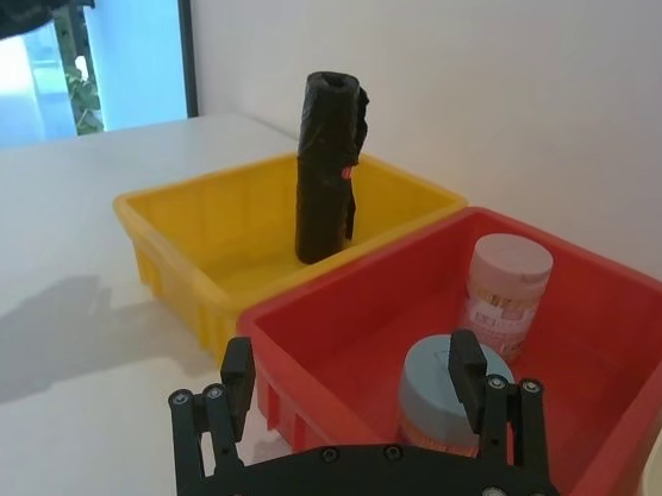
From where this photo was taken, how far away is point (486, 396)? In cm, please. Tell me briefly.
Answer: 15.0 centimetres from the camera.
What distance is the roll at (330, 165) from the camera at? In cm, please. Tell me briefly.
Answer: Roughly 36.4 centimetres.
Depth reading at the pink-lidded jar at (506, 288)? In cm, please. Tell me briefly.
Answer: About 28.9 centimetres.
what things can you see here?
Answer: a yellow bin, a red bin, a black roll, two lidded jars and a black gripper on a white table.
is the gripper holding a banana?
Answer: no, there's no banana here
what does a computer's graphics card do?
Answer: it handles drawing the images and video you see on the screen.
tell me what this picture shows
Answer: a black gripper reaches toward a red bin holding two jars, with a yellow bin holding a black roll next to it on a white surface.
